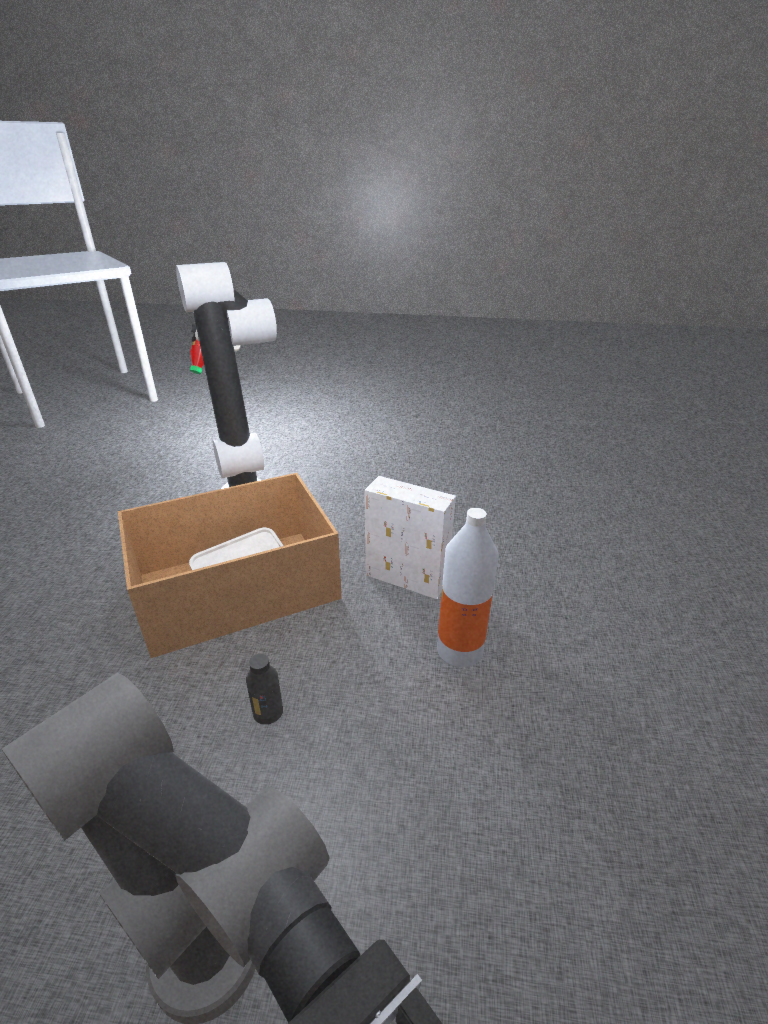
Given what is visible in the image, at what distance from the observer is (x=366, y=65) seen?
249.6 centimetres

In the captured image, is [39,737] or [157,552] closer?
[39,737]

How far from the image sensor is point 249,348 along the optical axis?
8.348 feet

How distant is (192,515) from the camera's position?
117.4 cm

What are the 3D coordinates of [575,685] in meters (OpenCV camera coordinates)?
(0.339, 0.308, 0.960)

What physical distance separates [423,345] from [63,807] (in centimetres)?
244.9

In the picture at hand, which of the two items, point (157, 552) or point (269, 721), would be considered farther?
point (157, 552)

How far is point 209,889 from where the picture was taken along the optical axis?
44.2 cm

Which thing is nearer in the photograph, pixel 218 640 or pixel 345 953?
pixel 345 953

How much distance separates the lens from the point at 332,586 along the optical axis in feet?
3.644

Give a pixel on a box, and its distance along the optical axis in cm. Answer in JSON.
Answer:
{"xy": [407, 534], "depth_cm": 108.6}

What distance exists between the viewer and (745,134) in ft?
8.049

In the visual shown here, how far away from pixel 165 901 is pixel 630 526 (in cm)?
124.0

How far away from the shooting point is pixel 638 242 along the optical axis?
274.2 cm

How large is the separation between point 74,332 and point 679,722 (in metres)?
3.034

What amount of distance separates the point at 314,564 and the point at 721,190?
2830 millimetres

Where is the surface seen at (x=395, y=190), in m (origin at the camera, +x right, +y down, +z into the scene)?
(0.059, -1.636, 2.757)

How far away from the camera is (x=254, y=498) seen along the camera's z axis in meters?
1.219
